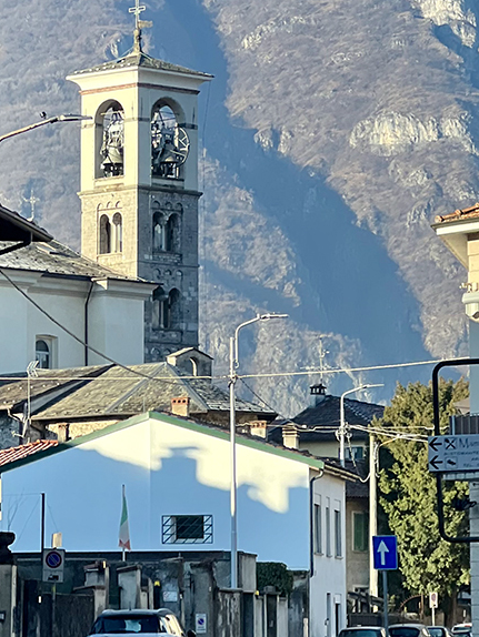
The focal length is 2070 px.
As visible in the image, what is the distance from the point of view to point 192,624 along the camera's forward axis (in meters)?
49.5

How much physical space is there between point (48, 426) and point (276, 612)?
15.8 meters

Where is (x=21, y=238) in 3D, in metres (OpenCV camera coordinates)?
(-3.43, -1.27, 32.50)

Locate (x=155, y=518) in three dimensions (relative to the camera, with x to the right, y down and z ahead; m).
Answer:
(-2.62, 6.20, 64.63)

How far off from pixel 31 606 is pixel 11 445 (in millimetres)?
36684

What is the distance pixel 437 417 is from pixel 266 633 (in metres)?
35.4

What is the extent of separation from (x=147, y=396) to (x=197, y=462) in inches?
400

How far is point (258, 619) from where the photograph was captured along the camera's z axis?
189ft

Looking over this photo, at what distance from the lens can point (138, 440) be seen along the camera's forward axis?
64893 millimetres

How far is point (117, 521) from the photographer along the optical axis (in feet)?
211

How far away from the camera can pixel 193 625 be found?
4952 centimetres

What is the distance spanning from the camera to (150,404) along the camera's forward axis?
242 ft

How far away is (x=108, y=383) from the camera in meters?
78.9

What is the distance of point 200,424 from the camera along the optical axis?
215 feet

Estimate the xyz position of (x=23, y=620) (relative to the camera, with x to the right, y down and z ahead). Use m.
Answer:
(-3.71, 5.20, 36.01)

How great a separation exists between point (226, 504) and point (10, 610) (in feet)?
97.9

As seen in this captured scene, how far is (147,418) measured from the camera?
213 feet
